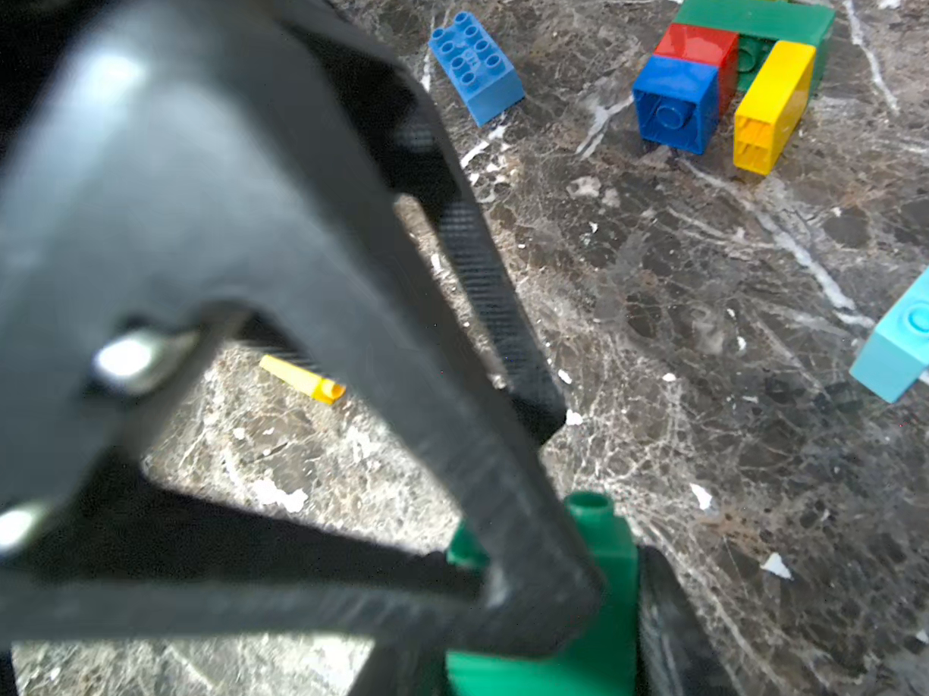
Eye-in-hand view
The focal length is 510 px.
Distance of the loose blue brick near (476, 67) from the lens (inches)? I'd estimate 11.3 in.
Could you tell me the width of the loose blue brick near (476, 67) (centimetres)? Something like 3.3 cm.
